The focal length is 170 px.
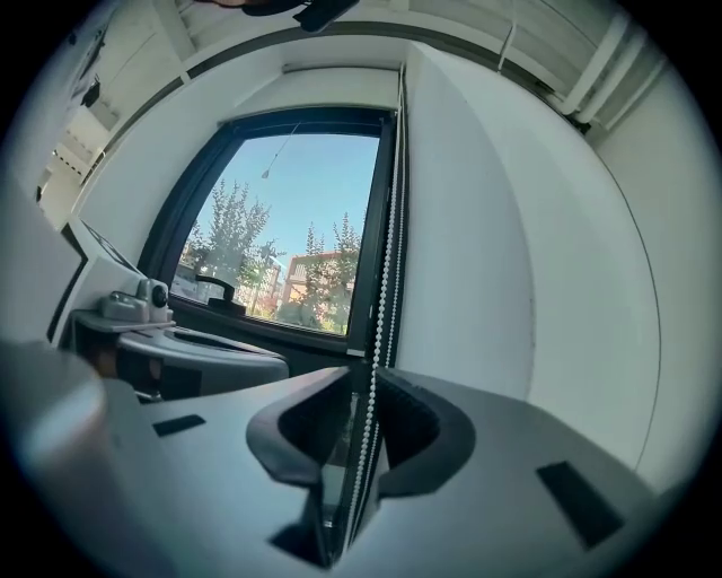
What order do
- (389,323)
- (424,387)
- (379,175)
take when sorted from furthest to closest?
(379,175)
(389,323)
(424,387)

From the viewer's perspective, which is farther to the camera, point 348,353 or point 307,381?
point 348,353

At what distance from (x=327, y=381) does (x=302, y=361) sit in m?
0.250

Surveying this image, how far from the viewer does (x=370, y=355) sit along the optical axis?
300 millimetres

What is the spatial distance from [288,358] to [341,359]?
0.334 feet

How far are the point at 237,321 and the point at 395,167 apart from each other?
490 mm

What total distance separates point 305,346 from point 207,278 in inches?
10.12

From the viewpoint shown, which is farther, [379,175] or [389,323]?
[379,175]

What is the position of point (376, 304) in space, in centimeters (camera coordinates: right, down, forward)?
(2.7, 3.4, 32.3)

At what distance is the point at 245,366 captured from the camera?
75 millimetres

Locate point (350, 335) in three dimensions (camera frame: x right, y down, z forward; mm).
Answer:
(-21, 88, 297)

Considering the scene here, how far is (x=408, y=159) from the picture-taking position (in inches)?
14.15

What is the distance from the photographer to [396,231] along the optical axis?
1.010 ft

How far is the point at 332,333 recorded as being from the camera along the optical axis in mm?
333

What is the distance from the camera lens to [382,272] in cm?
34.3

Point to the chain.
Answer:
(386, 262)

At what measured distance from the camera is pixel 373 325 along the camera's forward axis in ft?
1.027

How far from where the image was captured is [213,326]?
0.297m
